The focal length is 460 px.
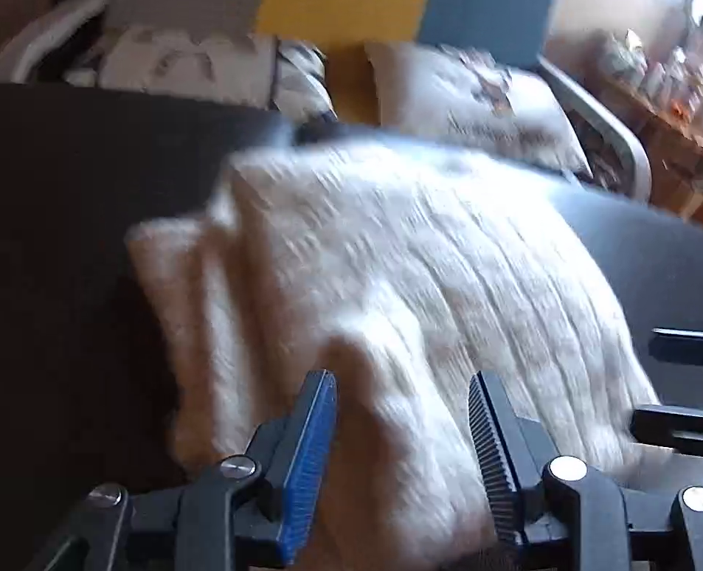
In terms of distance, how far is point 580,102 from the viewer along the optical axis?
3.088 feet

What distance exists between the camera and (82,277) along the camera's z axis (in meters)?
0.227

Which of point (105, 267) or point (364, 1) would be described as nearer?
point (105, 267)

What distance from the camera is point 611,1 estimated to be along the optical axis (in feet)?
3.936

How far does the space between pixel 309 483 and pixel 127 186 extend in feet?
0.899

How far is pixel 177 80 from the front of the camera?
682mm

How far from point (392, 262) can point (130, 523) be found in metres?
0.141

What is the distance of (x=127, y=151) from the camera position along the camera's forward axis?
1.051 ft

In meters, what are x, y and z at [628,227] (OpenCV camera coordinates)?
(0.313, -0.064, 0.446)

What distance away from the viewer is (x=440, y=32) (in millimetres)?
984

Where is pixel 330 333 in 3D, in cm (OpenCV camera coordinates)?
(-0.8, 1.7, 15.8)

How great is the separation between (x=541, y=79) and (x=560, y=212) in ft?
2.649

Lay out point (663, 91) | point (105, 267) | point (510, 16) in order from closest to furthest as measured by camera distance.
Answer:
point (105, 267) → point (510, 16) → point (663, 91)

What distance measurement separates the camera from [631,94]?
45.49 inches

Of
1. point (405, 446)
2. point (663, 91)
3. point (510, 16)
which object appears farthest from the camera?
point (663, 91)

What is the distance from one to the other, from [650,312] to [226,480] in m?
0.386

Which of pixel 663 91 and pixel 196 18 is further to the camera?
pixel 663 91

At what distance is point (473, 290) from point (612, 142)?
2.947 ft

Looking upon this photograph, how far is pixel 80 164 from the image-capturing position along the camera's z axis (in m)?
0.295

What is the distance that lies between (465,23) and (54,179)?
103.7 cm

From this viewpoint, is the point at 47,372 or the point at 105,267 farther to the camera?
the point at 105,267

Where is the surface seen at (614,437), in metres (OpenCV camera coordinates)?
(0.118, 0.072, 0.175)

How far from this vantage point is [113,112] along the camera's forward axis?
356 mm
